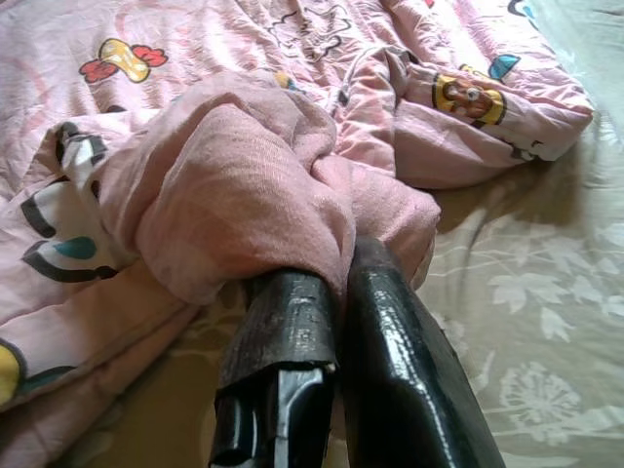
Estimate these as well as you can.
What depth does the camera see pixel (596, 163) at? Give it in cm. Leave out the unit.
46.3
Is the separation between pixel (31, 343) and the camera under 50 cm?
yes
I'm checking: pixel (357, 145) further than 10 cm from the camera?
yes
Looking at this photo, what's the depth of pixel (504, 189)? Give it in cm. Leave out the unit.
42.3
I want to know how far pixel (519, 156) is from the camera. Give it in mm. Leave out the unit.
400
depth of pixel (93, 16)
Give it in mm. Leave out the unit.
514
